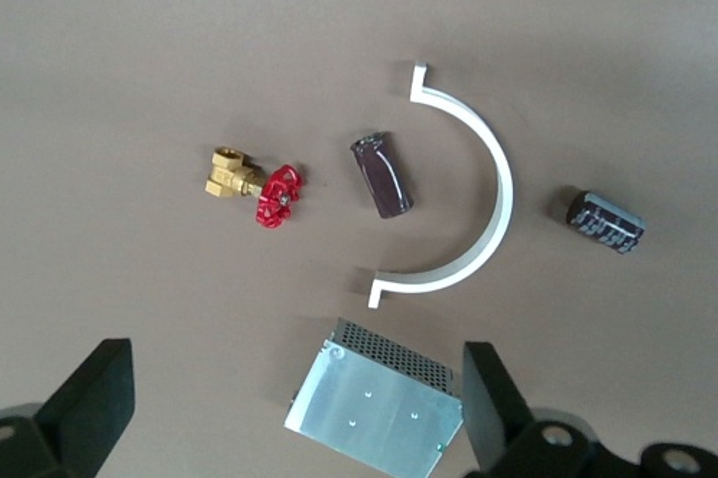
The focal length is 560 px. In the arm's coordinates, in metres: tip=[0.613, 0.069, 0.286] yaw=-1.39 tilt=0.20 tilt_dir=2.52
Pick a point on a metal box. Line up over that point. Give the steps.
Metal box: pixel (374, 400)
Where the gripper would land: (370, 162)
Error right in the picture: about 0.004 m
Error up in the picture: about -0.200 m
Picture right, in the arm's axes = (cos(yaw), sin(yaw)) = (cos(-1.39), sin(-1.39)) = (0.180, -0.984)
Picture up, in the arm's axes = (-sin(yaw), cos(yaw)) = (0.984, 0.180)
Move = error right * picture right + error up * picture up = 0.004 * (0.180, -0.984) + (-0.200) * (0.984, 0.180) = (-0.196, -0.040) m
Target = tip + move = (0.613, 0.069) + (-0.196, -0.040) = (0.417, 0.029) m
Distance to move = sqrt((-0.196)^2 + (-0.040)^2) = 0.200 m
Lined up to begin with (within 0.02 m)? 0.200 >= 0.02, so no
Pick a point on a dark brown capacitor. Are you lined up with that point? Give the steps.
Dark brown capacitor: pixel (372, 150)
Where the gripper would land: (370, 162)
Error right in the picture: about 0.002 m
Error up in the picture: about 0.009 m
Picture right, in the arm's axes = (cos(yaw), sin(yaw)) = (cos(-1.39), sin(-1.39)) = (0.180, -0.984)
Picture up, in the arm's axes = (-sin(yaw), cos(yaw)) = (0.984, 0.180)
Move = error right * picture right + error up * picture up = 0.002 * (0.180, -0.984) + 0.009 * (0.984, 0.180) = (0.009, 0.000) m
Target = tip + move = (0.613, 0.069) + (0.009, 0.000) = (0.622, 0.069) m
Distance to move = sqrt(0.009^2 + 0.000^2) = 0.009 m
Lined up (within 0.02 m)? 0.009 < 0.02, so yes
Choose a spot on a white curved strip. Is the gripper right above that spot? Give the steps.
White curved strip: pixel (409, 283)
Where the gripper would land: (370, 162)
Error right in the picture: about 0.030 m
Error up in the picture: about -0.100 m
Picture right, in the arm's axes = (cos(yaw), sin(yaw)) = (cos(-1.39), sin(-1.39)) = (0.180, -0.984)
Picture up, in the arm's axes = (-sin(yaw), cos(yaw)) = (0.984, 0.180)
Move = error right * picture right + error up * picture up = 0.030 * (0.180, -0.984) + (-0.100) * (0.984, 0.180) = (-0.093, -0.048) m
Target = tip + move = (0.613, 0.069) + (-0.093, -0.048) = (0.520, 0.021) m
Distance to move = sqrt((-0.093)^2 + (-0.048)^2) = 0.105 m
Lined up (within 0.02 m)? 0.105 >= 0.02, so no
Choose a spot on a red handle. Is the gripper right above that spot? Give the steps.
Red handle: pixel (280, 189)
Where the gripper would land: (370, 162)
Error right in the picture: about -0.066 m
Error up in the picture: about -0.018 m
Picture right, in the arm's axes = (cos(yaw), sin(yaw)) = (cos(-1.39), sin(-1.39)) = (0.180, -0.984)
Picture up, in the arm's axes = (-sin(yaw), cos(yaw)) = (0.984, 0.180)
Move = error right * picture right + error up * picture up = -0.066 * (0.180, -0.984) + (-0.018) * (0.984, 0.180) = (-0.030, 0.062) m
Target = tip + move = (0.613, 0.069) + (-0.030, 0.062) = (0.583, 0.131) m
Distance to move = sqrt((-0.030)^2 + 0.062^2) = 0.069 m
Lined up (within 0.02 m)? 0.069 >= 0.02, so no
